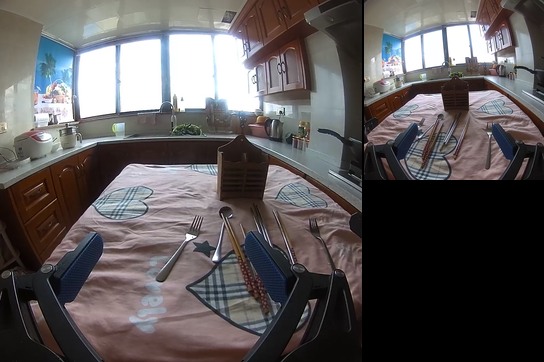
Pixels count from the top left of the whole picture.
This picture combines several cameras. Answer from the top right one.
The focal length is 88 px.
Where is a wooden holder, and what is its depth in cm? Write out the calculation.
Pixel: (455, 98)
Opposite edges: (454, 76), (455, 109)
Span in the image = √((455 − 454)² + (109 − 76)²) = 33 px
True span ≈ 18.9 cm
Distance from the camera = focal length × true span ÷ span in the image = 88 × 18.9 ÷ 33 = 50.4 cm
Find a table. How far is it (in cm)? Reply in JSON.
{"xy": [517, 128], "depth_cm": 25.3}
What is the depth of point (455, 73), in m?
1.766
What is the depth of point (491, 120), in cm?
35.5
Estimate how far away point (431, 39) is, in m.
1.995
